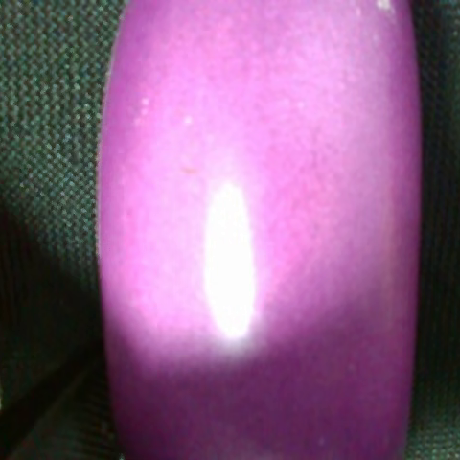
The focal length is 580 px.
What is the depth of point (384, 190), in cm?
8.3
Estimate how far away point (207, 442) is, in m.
0.084
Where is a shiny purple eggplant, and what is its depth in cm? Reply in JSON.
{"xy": [259, 155], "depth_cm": 7.7}
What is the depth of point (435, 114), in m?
0.114
